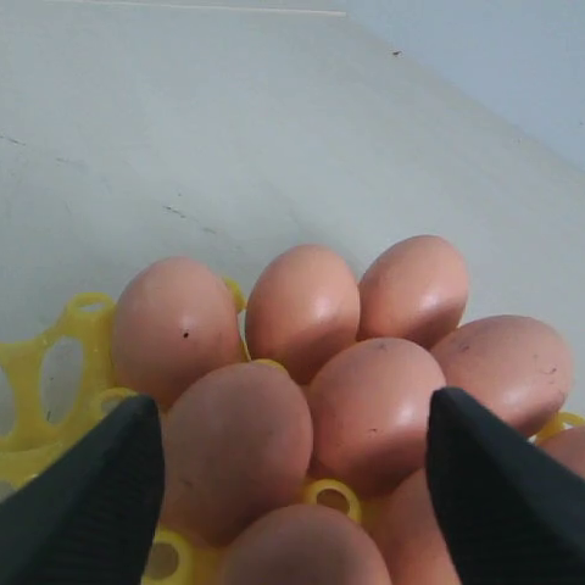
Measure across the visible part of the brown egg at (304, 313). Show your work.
True span ~ 4.4 cm
Endpoints: (278, 361), (336, 255)
Span in the image = sqrt((336 - 278)**2 + (361 - 255)**2) = 121 px
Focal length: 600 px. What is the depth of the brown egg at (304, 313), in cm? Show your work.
Distance = focal length * true span / span in the image = 600 * 4.4 / 121 = 21.8 cm
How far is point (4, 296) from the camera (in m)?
0.268
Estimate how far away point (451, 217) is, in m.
0.400
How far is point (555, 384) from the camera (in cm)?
19.4
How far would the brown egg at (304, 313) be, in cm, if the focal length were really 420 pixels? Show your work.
Distance = focal length * true span / span in the image = 420 * 4.4 / 121 = 15.3 cm
